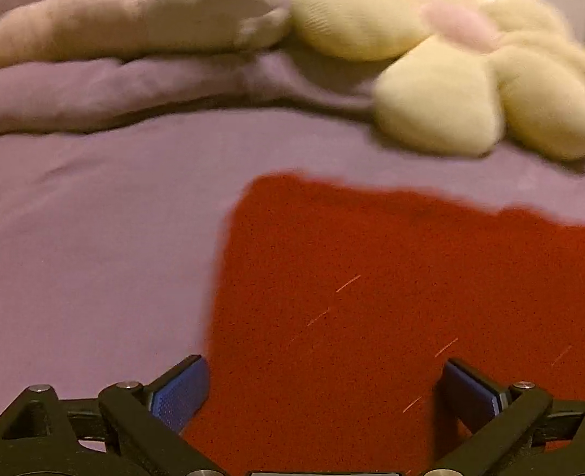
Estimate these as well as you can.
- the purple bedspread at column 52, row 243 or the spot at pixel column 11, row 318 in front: the spot at pixel column 11, row 318
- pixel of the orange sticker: not in this picture
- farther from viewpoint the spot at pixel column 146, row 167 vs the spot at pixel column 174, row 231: the spot at pixel column 146, row 167
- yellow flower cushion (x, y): column 474, row 69
